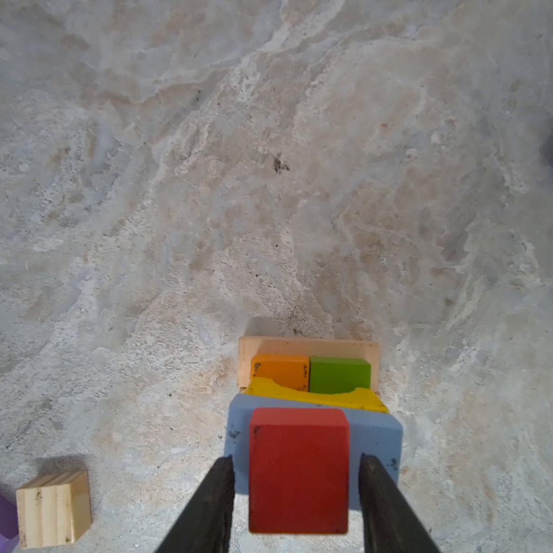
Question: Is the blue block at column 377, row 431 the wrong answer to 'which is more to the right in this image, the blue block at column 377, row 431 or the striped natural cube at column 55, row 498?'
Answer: No.

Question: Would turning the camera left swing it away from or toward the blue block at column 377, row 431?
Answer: Away from.

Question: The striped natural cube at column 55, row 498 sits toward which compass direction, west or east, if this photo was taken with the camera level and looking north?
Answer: West.

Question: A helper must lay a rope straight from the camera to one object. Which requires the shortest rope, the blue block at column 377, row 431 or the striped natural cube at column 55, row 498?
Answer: The blue block.

